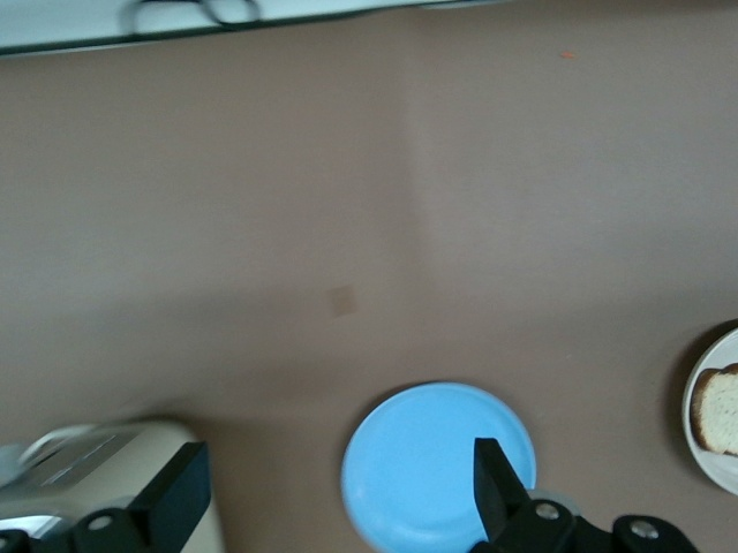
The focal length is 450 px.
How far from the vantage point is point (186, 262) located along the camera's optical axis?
1.517ft

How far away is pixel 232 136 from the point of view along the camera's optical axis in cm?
45.4

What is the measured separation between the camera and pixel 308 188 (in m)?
0.460

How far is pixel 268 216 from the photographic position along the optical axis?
461 millimetres

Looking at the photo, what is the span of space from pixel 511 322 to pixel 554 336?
0.162 ft

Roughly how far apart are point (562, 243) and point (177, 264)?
403 mm

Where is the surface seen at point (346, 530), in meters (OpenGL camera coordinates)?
(-0.029, -0.274, -0.488)

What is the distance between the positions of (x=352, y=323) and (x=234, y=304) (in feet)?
0.408

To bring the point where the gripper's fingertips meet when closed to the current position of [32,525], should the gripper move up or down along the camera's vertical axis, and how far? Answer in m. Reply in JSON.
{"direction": "down", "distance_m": 0.099}

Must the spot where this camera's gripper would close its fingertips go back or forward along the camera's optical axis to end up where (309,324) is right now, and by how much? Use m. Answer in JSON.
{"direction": "forward", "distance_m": 0.306}

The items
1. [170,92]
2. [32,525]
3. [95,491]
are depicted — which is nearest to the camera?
[32,525]

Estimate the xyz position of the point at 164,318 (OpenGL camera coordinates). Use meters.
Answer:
(-0.218, -0.039, -0.466)

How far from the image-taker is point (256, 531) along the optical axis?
1.593 feet

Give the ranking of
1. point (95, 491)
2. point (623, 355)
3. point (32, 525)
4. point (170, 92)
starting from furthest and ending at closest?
1. point (623, 355)
2. point (170, 92)
3. point (95, 491)
4. point (32, 525)

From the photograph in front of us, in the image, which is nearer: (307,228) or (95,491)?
(95,491)

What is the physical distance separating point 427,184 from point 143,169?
29.1 centimetres

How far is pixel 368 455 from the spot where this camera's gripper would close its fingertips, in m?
0.332

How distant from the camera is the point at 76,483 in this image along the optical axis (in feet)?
1.094

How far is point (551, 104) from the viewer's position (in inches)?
18.05

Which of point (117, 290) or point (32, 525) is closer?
point (32, 525)

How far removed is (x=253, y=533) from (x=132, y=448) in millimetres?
176

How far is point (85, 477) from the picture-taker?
1.127ft

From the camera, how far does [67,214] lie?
0.456 metres

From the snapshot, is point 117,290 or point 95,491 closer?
point 95,491

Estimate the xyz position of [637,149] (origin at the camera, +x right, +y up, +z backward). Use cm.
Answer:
(27.7, 13.9, -46.3)

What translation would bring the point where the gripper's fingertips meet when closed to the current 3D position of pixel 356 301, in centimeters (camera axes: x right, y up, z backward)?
(-0.6, 4.2, -30.5)

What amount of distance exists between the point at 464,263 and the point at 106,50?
42.2cm
